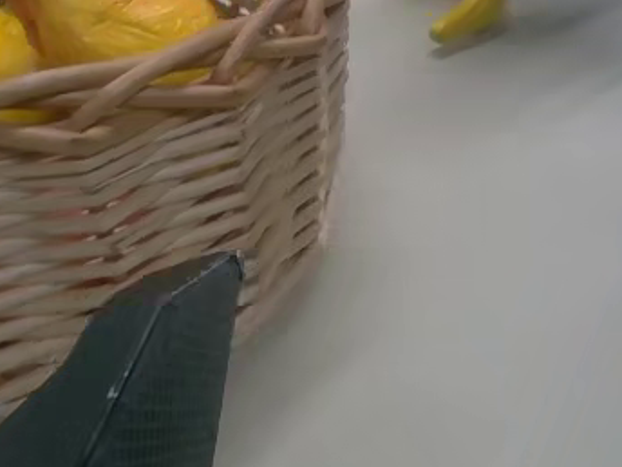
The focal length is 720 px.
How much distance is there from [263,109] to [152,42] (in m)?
0.035

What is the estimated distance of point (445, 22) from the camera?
0.372m

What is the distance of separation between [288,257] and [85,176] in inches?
2.99

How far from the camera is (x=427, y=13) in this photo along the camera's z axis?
0.396 meters

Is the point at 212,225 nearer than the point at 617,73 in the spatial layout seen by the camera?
Yes

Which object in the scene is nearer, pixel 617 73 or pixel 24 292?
pixel 24 292

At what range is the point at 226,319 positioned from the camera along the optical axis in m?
0.098

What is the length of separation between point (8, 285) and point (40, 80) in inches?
2.02

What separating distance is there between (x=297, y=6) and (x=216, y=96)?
0.109 feet

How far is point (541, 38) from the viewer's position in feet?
1.249

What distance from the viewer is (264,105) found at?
0.565 feet

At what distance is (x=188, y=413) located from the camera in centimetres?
8.1

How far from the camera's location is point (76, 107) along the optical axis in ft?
0.451

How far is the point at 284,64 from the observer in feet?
0.562

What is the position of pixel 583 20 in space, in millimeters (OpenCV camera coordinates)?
(158, -124, 397)

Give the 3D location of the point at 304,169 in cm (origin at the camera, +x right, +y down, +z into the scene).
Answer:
(-0.1, -1.8, 20.2)

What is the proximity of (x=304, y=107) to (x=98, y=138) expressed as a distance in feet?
0.196

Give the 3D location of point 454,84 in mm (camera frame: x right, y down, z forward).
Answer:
(71, -74, 346)

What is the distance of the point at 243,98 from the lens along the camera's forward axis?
159mm

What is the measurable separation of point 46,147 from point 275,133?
59mm

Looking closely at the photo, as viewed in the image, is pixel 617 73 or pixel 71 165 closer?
pixel 71 165
